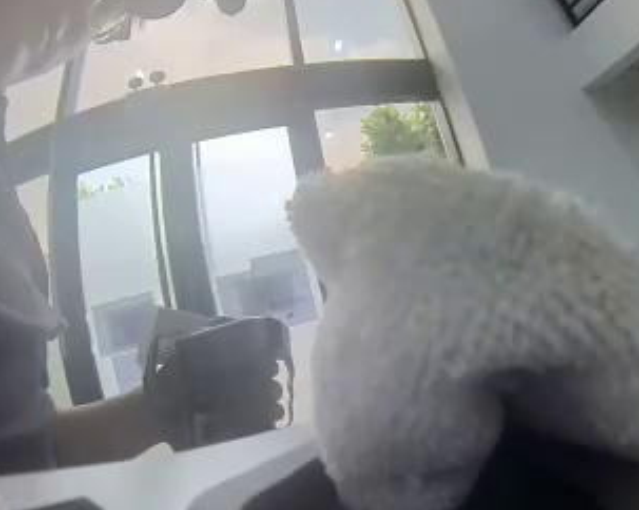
point (114, 207) depth from viewpoint: 2.41 metres
proximity winner point (372, 13) vs the cloth at pixel (458, 312): the cloth at pixel (458, 312)
estimated depth of point (311, 51): 2.42 metres
point (608, 5) distance from viewpoint: 1.31 metres
point (182, 152) depth: 2.41 metres
